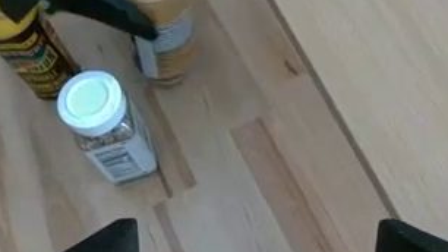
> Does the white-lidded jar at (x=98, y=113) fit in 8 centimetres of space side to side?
Yes
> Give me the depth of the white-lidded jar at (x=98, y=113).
31.3 centimetres
